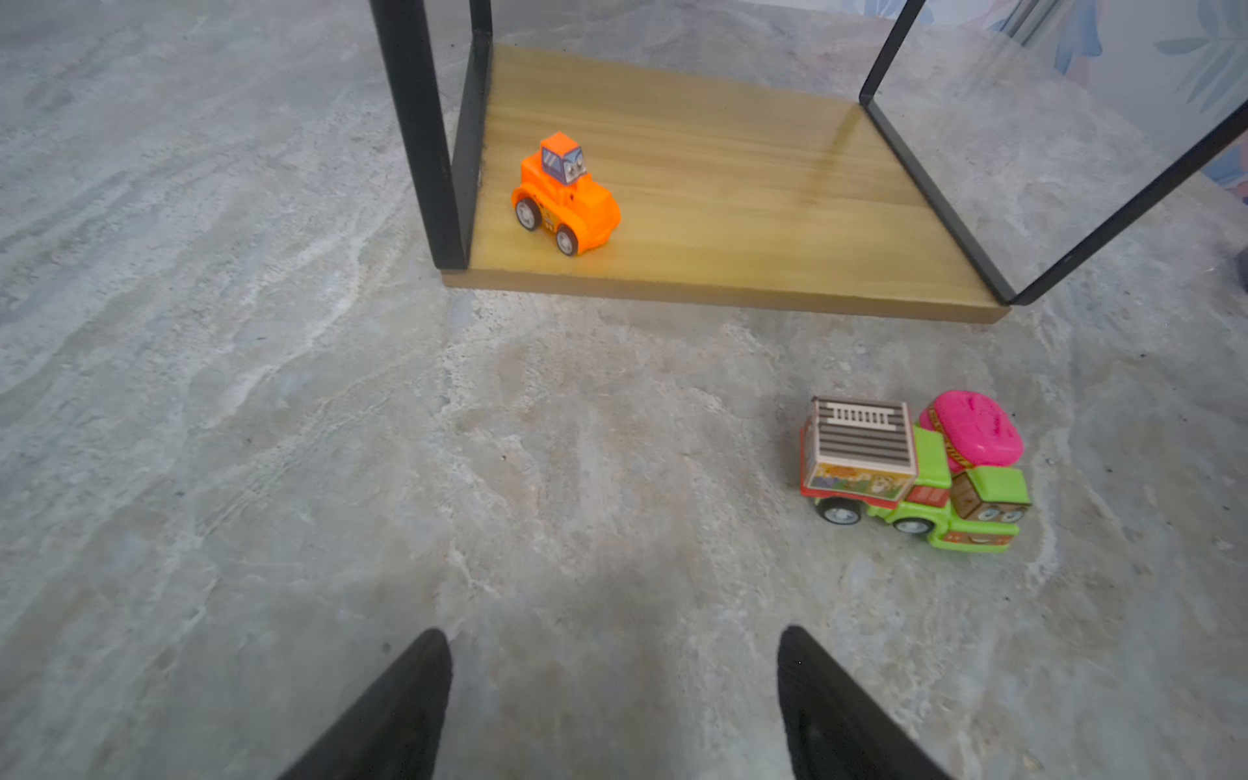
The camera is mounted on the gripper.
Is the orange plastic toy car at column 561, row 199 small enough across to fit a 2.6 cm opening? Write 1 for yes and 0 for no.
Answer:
0
